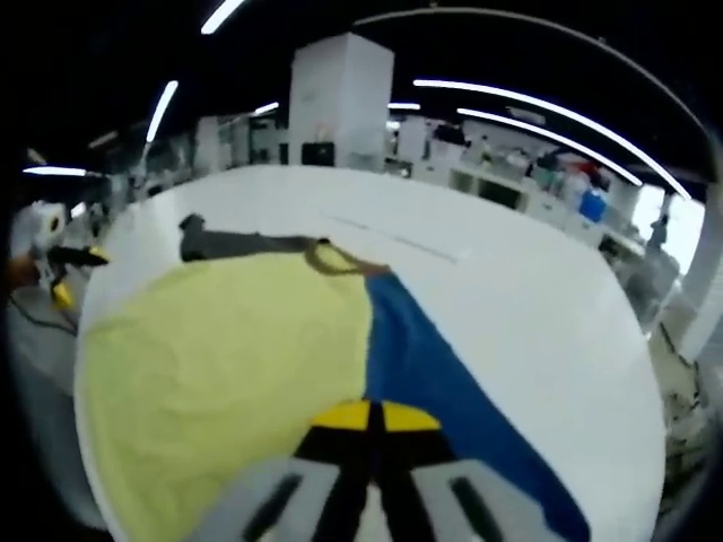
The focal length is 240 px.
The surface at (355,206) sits 57.0 centimetres from the camera.
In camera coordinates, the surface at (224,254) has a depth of 33.1 centimetres.
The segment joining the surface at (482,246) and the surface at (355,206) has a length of 32.4 centimetres.
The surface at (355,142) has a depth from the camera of 248.3 centimetres.
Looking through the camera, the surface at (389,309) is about 25.0 centimetres away.
